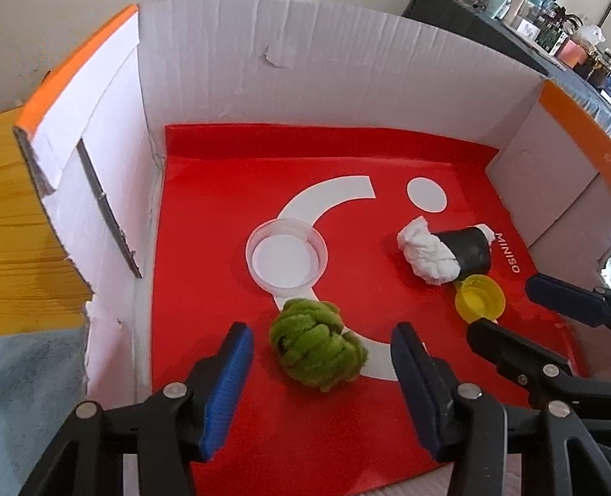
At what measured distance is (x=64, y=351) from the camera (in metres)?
0.12

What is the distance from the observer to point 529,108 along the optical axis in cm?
19.0

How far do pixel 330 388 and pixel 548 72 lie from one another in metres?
0.86

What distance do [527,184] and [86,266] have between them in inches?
11.16

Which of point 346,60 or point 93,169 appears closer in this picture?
point 93,169

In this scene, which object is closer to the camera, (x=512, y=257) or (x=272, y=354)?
(x=272, y=354)

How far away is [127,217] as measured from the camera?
13.1 centimetres

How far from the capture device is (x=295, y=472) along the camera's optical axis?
0.11 metres

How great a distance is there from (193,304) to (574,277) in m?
0.25

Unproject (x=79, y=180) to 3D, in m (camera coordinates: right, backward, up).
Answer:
(-0.077, -0.087, 0.023)

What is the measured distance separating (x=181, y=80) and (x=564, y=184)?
0.856 ft

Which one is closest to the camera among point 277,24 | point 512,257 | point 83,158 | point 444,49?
point 83,158

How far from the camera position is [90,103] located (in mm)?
82

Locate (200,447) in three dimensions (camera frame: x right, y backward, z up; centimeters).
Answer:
(-2.6, -6.4, -4.9)

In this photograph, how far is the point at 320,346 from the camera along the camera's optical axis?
122 millimetres

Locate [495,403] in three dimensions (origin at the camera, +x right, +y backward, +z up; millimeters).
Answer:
(50, -66, -41)

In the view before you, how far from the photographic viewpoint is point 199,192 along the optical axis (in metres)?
0.18

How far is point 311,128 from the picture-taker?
196 mm

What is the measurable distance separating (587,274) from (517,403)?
4.11 inches

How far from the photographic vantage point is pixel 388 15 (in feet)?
0.46

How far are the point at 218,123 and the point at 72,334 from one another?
14.7 cm

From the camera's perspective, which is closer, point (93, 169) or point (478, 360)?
point (93, 169)

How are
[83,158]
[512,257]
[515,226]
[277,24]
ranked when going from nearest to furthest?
[83,158]
[277,24]
[512,257]
[515,226]
